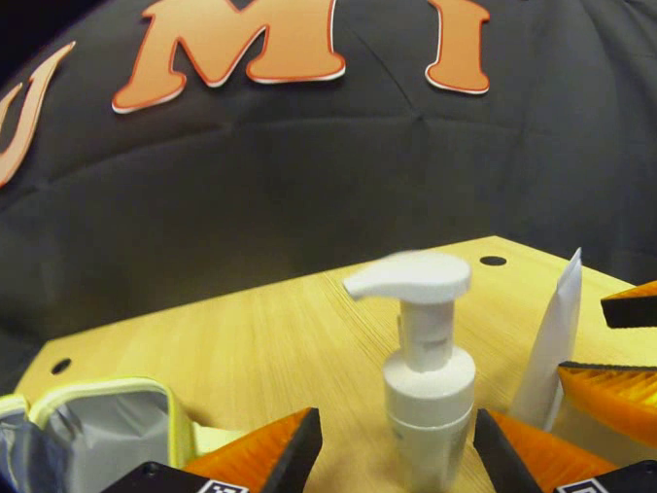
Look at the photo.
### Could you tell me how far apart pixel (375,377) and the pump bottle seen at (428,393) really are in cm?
20.6 centimetres

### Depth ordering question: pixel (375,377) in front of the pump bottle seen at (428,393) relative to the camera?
No

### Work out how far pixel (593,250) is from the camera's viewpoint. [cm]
53.2 centimetres

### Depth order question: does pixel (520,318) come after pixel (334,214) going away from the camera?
No

